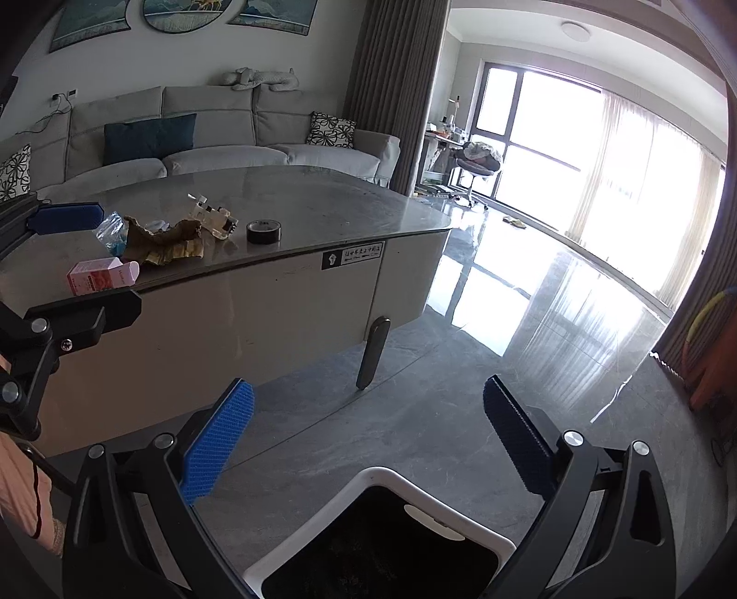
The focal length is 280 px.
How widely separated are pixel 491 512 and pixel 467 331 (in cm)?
65.4

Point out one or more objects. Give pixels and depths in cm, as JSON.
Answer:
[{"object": "crumpled brown paper wrapper", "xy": [165, 244], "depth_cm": 27.1}, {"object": "grey stone-topped bench", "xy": [322, 203], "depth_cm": 53.8}]

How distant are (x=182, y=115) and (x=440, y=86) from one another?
3287 mm

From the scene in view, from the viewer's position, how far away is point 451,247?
1729 millimetres

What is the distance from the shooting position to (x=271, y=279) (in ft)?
1.152

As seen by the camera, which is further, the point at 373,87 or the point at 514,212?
the point at 514,212

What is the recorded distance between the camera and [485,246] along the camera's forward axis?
1895mm

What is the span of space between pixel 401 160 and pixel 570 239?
2.324 metres

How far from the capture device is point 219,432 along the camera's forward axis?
0.078 meters

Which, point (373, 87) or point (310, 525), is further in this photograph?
point (373, 87)

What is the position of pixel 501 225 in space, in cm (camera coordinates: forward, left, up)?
(263.1, -138.3, 80.5)

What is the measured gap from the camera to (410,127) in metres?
2.002

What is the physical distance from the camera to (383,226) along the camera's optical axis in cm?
47.9

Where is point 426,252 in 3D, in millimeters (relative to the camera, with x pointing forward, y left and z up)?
(559, -118, 102)

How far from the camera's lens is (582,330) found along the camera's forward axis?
1.167 meters

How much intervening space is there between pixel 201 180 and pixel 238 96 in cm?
161.2

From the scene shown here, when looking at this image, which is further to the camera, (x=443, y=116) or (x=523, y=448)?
(x=443, y=116)

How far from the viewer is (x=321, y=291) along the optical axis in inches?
16.72
